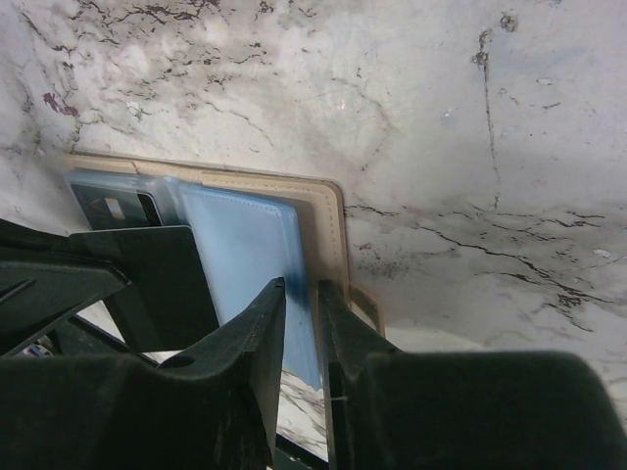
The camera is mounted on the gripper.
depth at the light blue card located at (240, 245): 6 inches
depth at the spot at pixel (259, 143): 5 inches
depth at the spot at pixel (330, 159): 5 inches
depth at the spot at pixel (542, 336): 5 inches
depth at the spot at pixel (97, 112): 7 inches
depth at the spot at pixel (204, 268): 7 inches
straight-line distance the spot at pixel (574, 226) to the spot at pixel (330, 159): 3 inches
